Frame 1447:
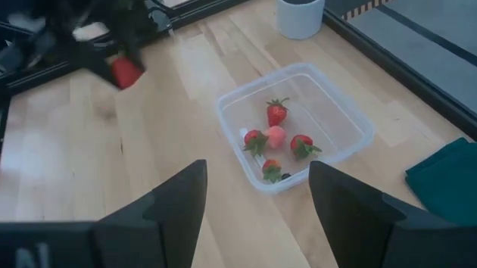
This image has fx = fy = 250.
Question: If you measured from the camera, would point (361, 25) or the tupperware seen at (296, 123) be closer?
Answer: The tupperware seen at (296, 123).

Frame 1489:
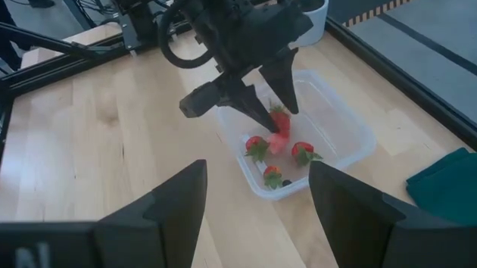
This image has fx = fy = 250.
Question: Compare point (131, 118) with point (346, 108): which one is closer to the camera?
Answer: Point (346, 108).

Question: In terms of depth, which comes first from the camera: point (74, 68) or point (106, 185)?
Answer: Point (106, 185).

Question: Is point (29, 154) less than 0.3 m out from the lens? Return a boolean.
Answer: False

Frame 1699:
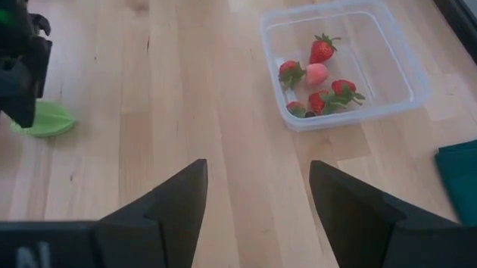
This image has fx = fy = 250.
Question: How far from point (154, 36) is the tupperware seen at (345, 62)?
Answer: ~0.309 m.

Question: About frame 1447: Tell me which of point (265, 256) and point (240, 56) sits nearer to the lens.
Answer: Point (265, 256).

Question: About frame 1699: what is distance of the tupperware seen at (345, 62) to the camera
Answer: ~0.365 m.

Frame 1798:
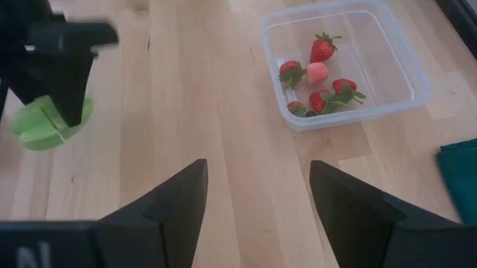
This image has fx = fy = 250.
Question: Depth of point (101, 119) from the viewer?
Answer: ~0.356 m.

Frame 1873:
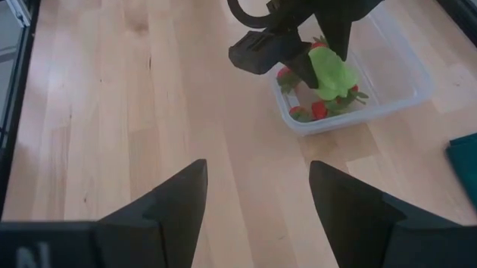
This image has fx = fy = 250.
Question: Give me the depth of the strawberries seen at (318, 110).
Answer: ~0.319 m.

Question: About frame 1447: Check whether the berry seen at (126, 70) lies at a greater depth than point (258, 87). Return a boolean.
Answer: False

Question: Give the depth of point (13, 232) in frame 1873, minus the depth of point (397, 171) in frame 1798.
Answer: -0.265 m.

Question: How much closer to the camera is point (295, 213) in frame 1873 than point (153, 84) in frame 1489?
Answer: 0.235 m.

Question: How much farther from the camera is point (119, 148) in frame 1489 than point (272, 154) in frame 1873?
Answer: 0.115 m.

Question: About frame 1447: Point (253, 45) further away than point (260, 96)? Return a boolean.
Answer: True

